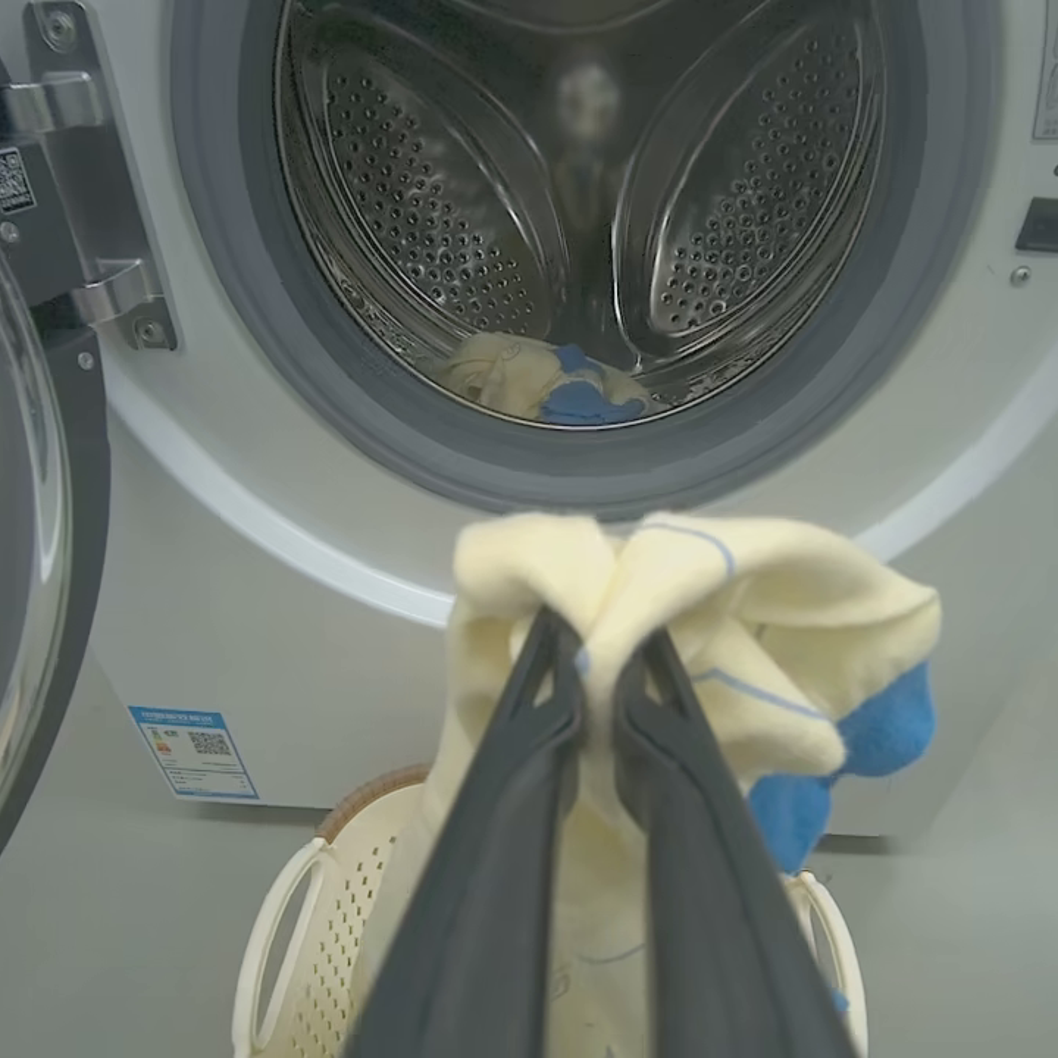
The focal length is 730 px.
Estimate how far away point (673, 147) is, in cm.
33.3
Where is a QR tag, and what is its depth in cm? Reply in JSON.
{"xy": [5, 166], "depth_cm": 24.6}
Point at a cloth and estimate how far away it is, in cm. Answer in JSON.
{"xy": [534, 379], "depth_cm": 40.2}
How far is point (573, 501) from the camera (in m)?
0.40
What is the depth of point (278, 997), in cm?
37.3
